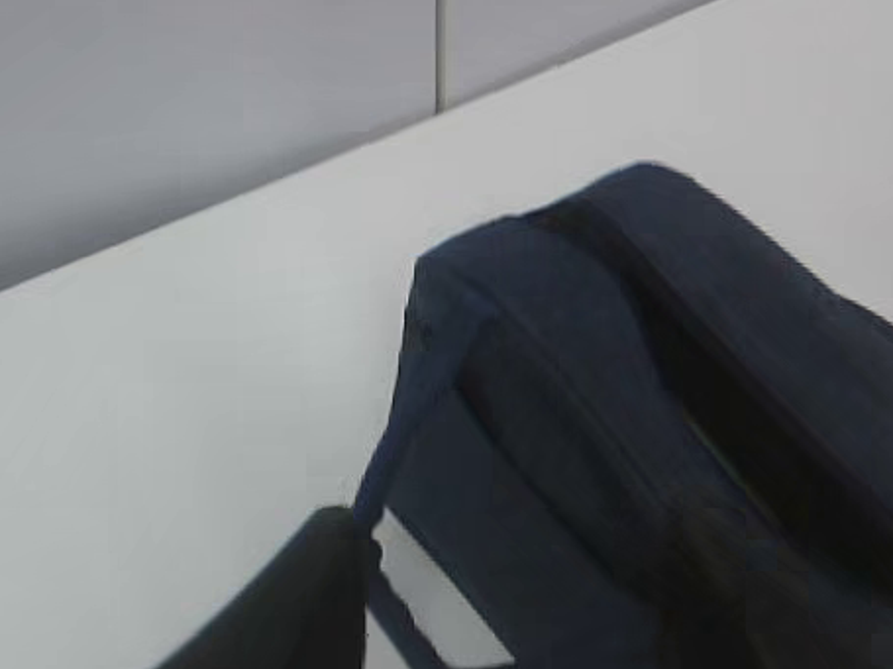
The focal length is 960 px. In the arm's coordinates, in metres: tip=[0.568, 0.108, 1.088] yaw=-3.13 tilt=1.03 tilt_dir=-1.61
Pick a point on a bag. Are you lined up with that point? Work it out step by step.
Bag: at (731, 354)
Spot straight below the gripper: below the image
Error right in the image: about 0.092 m
Error up in the image: about 0.150 m
Image right, in the arm's axes = (cos(yaw), sin(yaw)) = (cos(-3.13), sin(-3.13)) = (-1.000, -0.012)
Image up, in the arm's axes = (-sin(yaw), cos(yaw)) = (0.012, -1.000)
Move = error right * image right + error up * image up = 0.092 * (-1.000, -0.012) + 0.150 * (0.012, -1.000) = (-0.090, -0.151) m
New position = tip + move = (0.568, 0.108) + (-0.090, -0.151) = (0.478, -0.043) m
Distance to move = sqrt((-0.090)^2 + (-0.151)^2) = 0.176 m
Lined up (within 0.02 m)? 0.176 >= 0.02, so no
